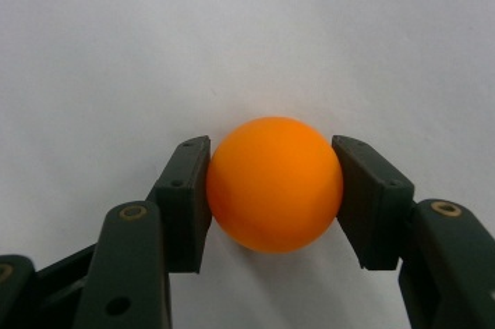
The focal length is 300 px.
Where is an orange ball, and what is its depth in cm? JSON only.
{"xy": [275, 172], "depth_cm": 8.2}
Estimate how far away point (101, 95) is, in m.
0.11
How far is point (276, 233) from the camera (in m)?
0.08
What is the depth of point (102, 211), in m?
0.11
